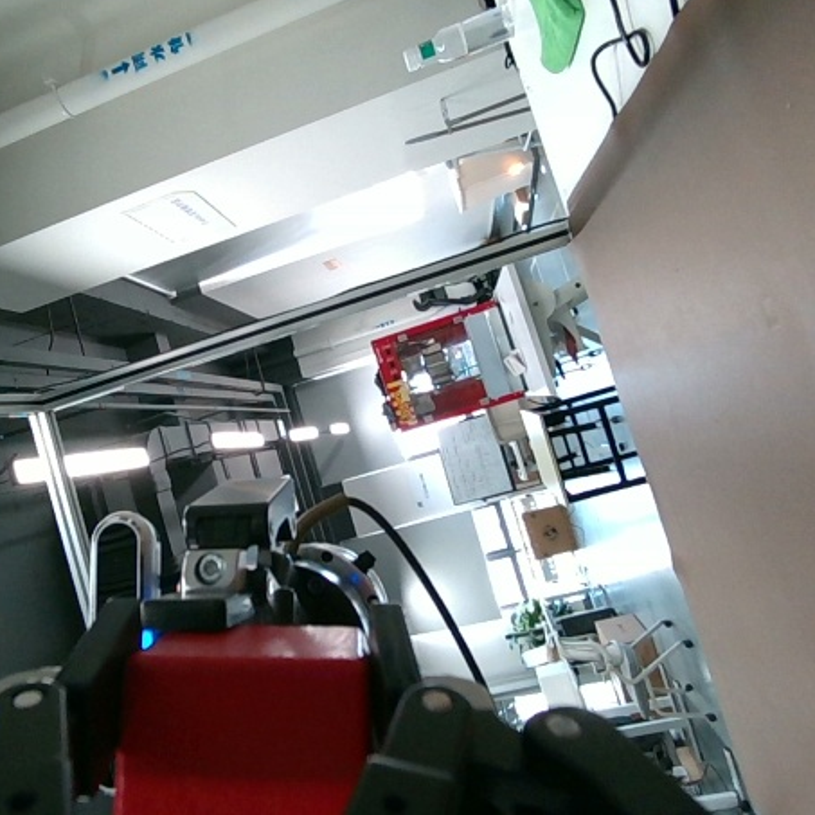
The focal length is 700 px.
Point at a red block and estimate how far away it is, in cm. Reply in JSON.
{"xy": [247, 716], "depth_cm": 13.0}
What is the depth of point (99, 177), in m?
2.98
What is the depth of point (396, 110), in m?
2.81
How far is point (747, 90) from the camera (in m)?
0.56
